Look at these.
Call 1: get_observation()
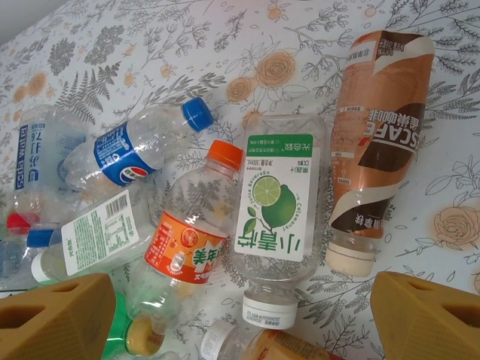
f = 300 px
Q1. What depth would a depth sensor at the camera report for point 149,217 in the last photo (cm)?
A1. 26.6 centimetres.

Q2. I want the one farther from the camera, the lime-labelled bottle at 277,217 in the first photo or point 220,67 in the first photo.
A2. Point 220,67 in the first photo.

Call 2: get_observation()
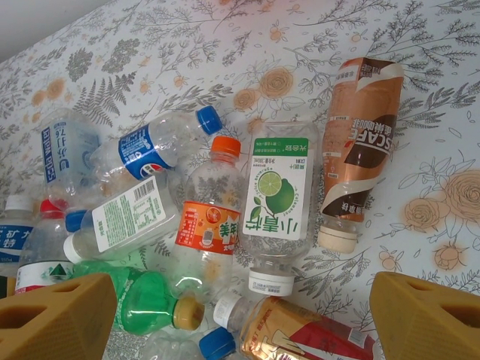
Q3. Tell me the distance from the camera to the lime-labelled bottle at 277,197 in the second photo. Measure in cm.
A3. 26.7 centimetres.

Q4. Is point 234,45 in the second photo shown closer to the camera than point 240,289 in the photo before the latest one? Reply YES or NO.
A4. NO.

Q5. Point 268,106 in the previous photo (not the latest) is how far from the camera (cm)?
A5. 28.6 centimetres.

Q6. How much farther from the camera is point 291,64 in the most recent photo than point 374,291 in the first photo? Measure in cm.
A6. 24.8 centimetres.

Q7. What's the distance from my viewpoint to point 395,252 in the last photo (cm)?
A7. 25.7 centimetres.

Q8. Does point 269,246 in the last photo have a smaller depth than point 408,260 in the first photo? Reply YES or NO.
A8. NO.

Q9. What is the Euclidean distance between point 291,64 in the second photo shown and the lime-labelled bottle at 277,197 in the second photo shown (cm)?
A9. 16.9 centimetres.

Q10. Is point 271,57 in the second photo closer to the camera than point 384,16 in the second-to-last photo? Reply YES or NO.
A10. NO.

